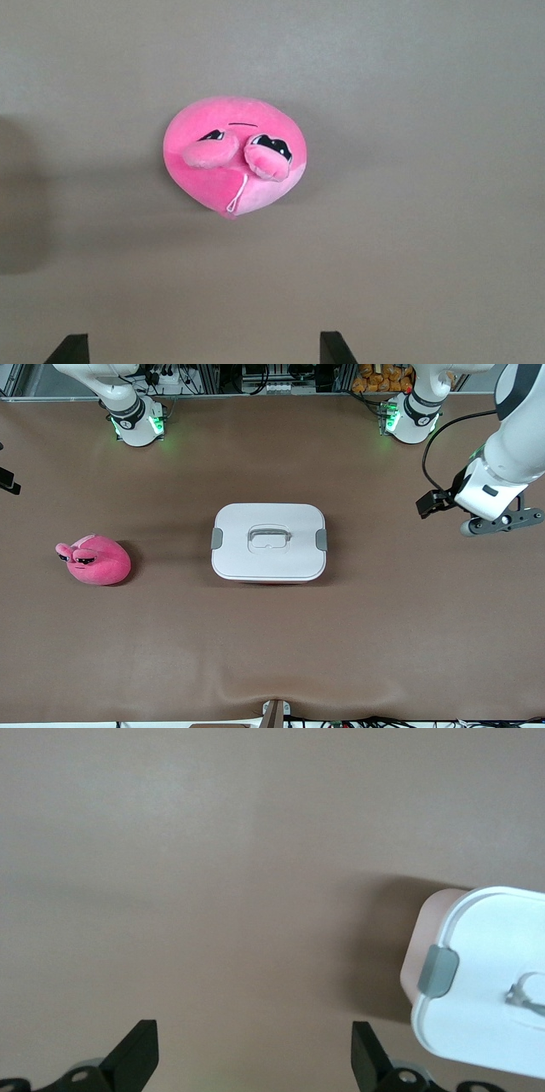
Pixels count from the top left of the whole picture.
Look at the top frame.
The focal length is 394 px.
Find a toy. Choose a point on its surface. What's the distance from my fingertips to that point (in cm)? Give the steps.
Where the fingertips would meet: pixel (205, 340), depth ≈ 16.4 cm
Toy: pixel (234, 155), depth ≈ 43.9 cm
Forward = object depth - fingertip depth = 43.9 - 16.4 = 27.5 cm
Right of the fingertips ≈ 1.6 cm
Down from the fingertips ≈ -10.6 cm
Straight-line distance = sqrt(forward^2 + right^2 + down^2) = sqrt(27.5^2 + 1.6^2 + (-10.6)^2) = 29.5 cm
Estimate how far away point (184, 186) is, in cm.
50.8
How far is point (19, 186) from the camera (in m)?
0.616
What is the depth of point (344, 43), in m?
0.555
